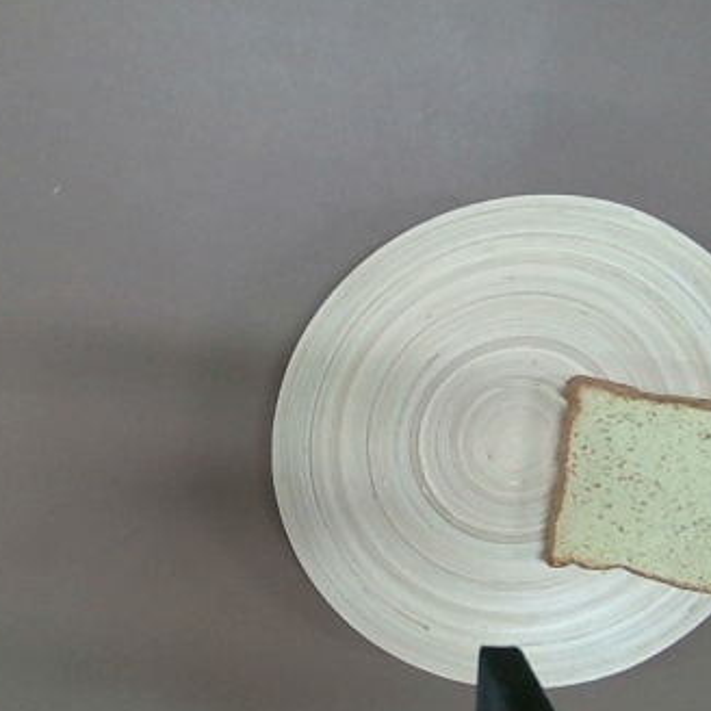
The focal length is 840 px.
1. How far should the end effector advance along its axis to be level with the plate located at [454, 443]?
Around 351 millimeters.
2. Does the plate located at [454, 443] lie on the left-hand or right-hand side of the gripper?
Right.
